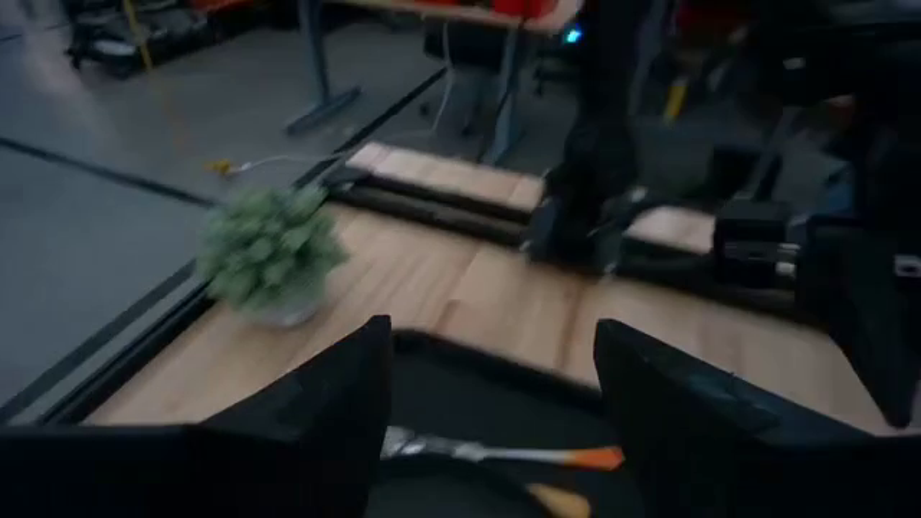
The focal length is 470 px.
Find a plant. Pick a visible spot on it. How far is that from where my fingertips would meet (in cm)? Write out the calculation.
Where the fingertips would meet: at (507, 345), depth ≈ 11.0 cm
Plant: at (269, 256), depth ≈ 43.2 cm
Forward = object depth - fingertip depth = 43.2 - 11.0 = 32.2 cm
Right of the fingertips ≈ -19.0 cm
Down from the fingertips ≈ -2.5 cm
Total distance = sqrt(forward^2 + right^2 + down^2) = sqrt(32.2^2 + (-19.0)^2 + (-2.5)^2) = 37.5 cm
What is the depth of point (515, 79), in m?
2.35
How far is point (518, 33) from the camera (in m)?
2.15
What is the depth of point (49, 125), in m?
2.71
